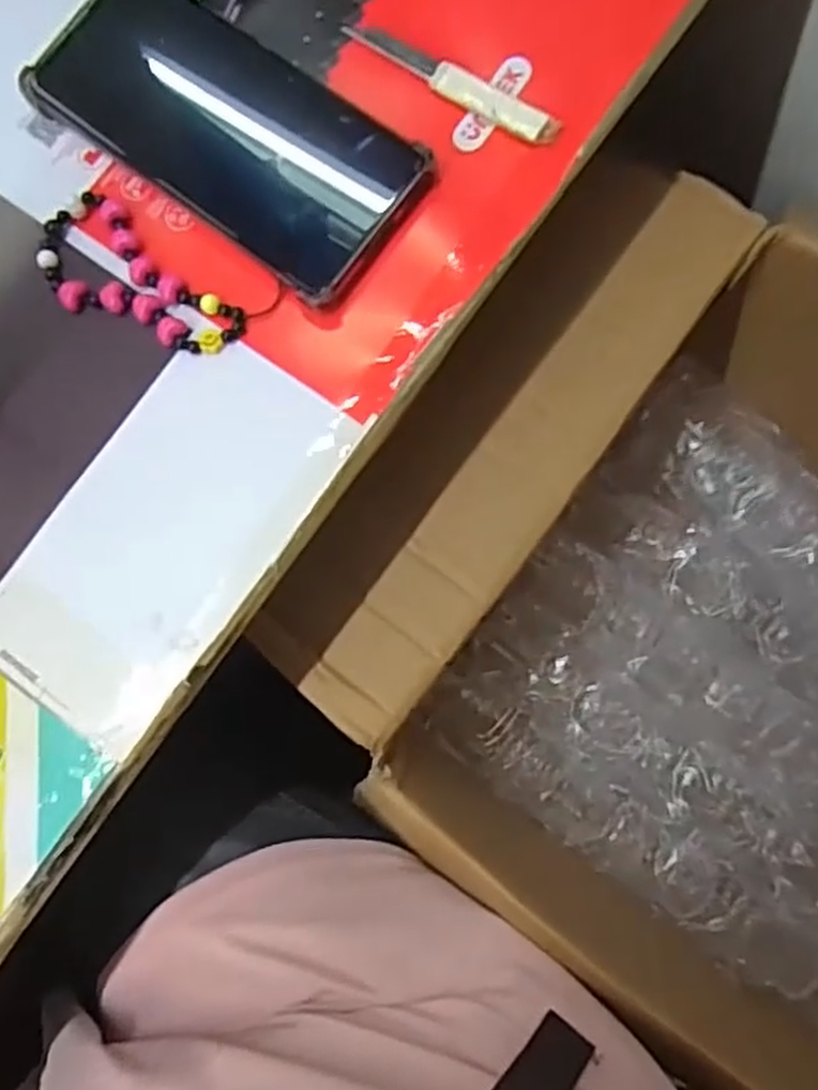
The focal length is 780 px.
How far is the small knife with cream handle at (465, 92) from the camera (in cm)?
32.2
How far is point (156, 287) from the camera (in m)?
0.314
